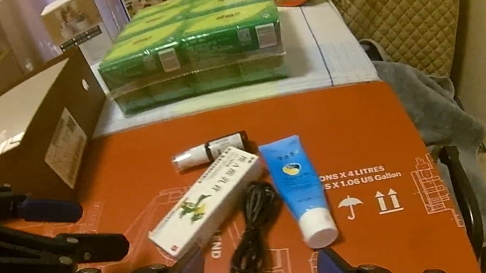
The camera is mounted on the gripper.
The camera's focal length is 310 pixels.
Set the gripper width for the white carton near [196, 217]: how wide is it? Report lengths in meters. No need to be exact.
To fit around the white carton near [196, 217], the fingers should spread 0.05 meters.
how big is the white carton near [196, 217] lengthwise
Report lengths in meters. No need to be exact.
Along its longest axis, the white carton near [196, 217] measures 0.13 meters.
What's the depth to the box near [72, 19]? Report lengths in meters. No need to be exact.
In this image, the depth of the box near [72, 19] is roughly 0.52 meters.
